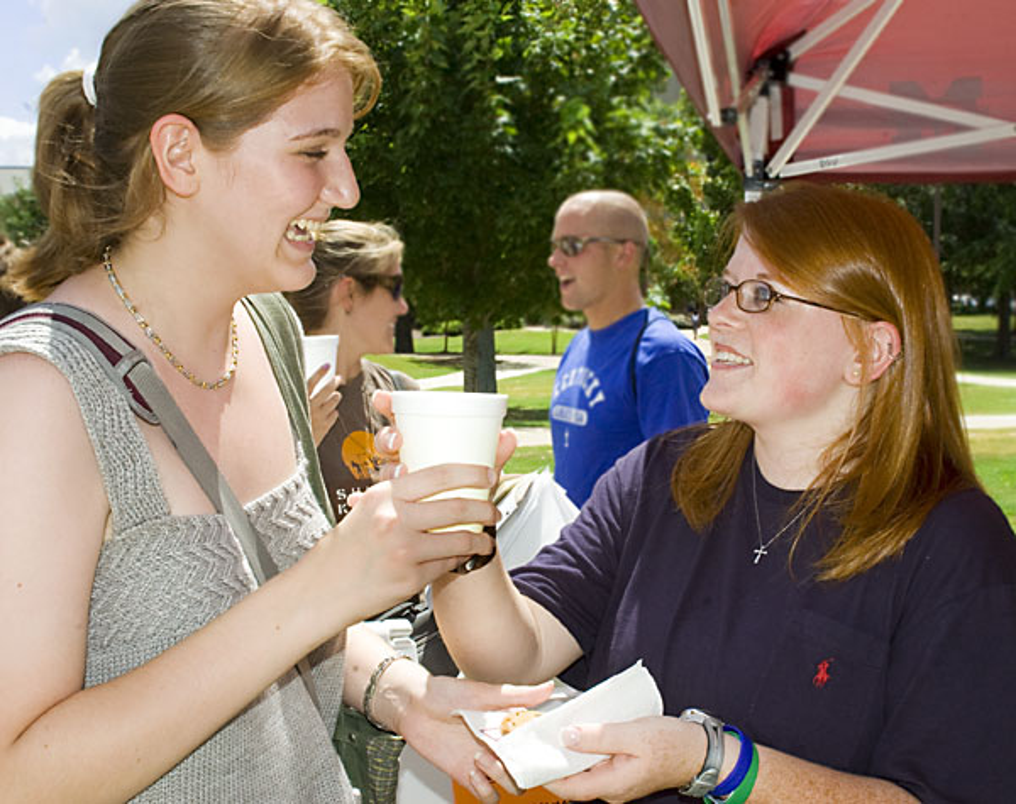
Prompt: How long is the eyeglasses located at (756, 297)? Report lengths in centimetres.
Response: Approx. 15 centimeters

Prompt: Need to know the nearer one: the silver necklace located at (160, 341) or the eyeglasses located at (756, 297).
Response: The silver necklace

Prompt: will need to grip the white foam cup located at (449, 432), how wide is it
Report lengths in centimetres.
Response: Approx. 9 centimeters

